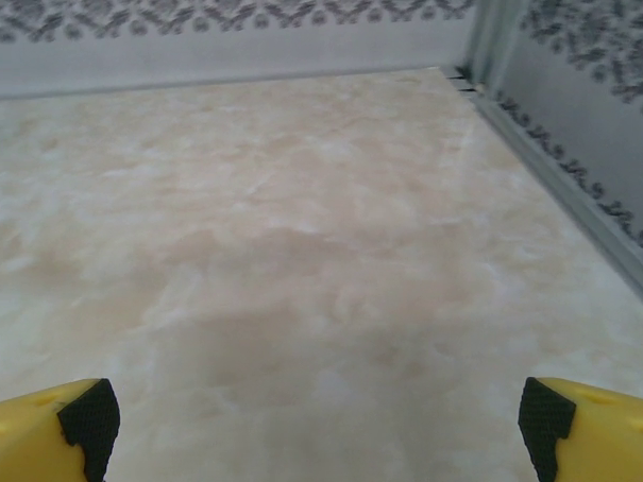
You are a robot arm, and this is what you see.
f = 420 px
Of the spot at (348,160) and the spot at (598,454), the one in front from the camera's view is the spot at (598,454).
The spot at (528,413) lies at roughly 91mm from the camera.
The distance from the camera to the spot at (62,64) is 401mm.
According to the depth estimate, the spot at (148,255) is 256mm from the camera.
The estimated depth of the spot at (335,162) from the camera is 326mm.
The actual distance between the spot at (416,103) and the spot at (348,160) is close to 116mm.
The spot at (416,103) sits 395mm from the camera.
